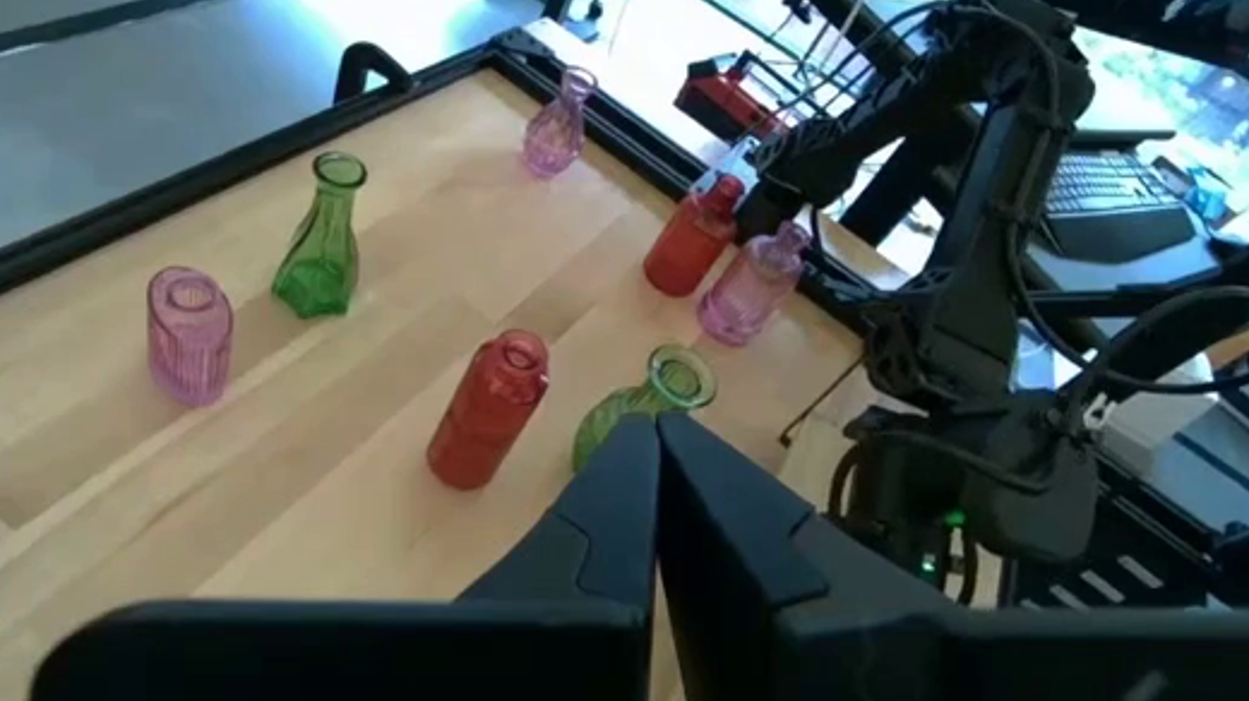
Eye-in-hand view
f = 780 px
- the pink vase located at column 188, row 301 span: 9.0 cm
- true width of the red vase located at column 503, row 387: 4.7 cm
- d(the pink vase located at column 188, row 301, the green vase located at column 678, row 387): 31.7 cm
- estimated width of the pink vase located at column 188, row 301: 4.6 cm
